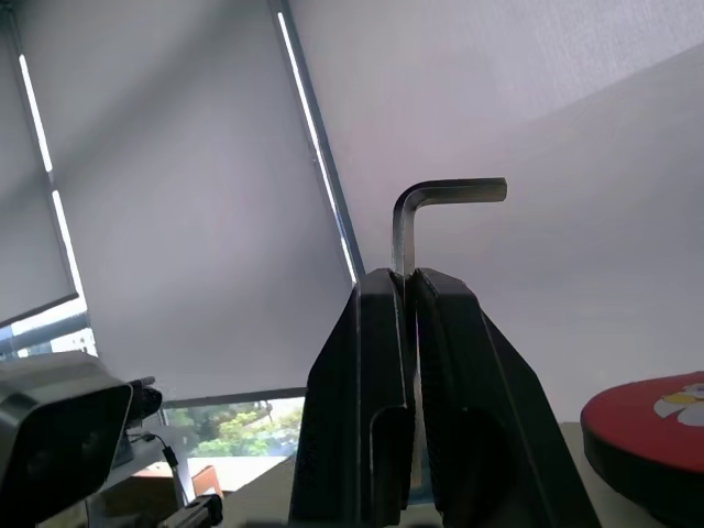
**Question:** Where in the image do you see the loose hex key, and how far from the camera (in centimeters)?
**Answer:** x=409, y=202, 10 centimetres

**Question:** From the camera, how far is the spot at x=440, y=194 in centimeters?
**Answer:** ~10 centimetres

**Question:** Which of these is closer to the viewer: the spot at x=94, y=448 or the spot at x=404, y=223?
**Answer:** The spot at x=404, y=223

